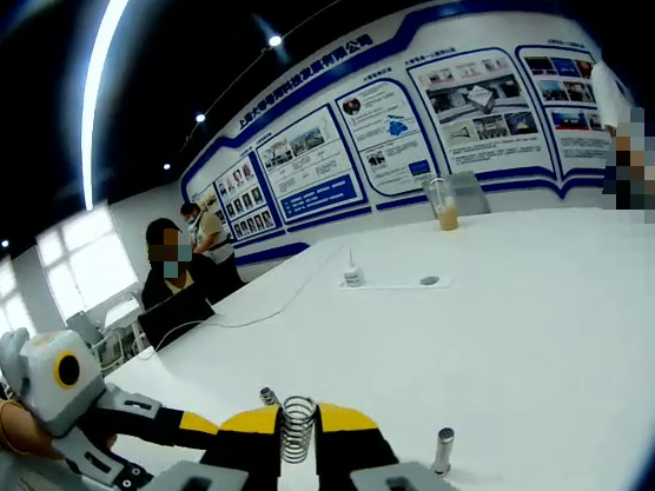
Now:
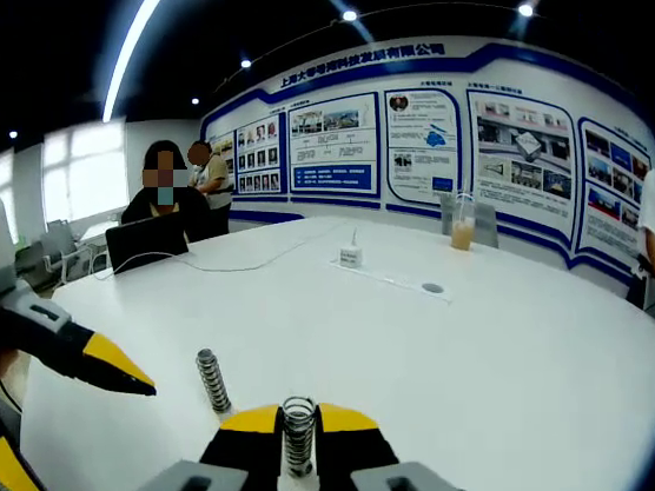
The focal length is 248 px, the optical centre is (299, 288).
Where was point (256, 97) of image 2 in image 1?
[221, 145]
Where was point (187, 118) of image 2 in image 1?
[165, 184]
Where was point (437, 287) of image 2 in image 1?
[433, 278]
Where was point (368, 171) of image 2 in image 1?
[348, 180]
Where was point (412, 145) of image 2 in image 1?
[379, 141]
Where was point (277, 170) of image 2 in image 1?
[265, 207]
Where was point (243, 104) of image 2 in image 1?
[212, 155]
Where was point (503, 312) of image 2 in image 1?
[496, 278]
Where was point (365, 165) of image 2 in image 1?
[344, 176]
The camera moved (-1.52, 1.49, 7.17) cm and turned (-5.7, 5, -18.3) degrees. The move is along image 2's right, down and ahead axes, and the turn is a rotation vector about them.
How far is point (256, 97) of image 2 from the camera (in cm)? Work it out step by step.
Same point in image 1: (221, 145)
Lens distortion: too large to triangulate
Depth by eye ≈ 265.7 cm
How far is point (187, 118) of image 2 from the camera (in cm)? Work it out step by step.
Same point in image 1: (165, 184)
Lens distortion: too large to triangulate
Depth by eye ≈ 364.4 cm
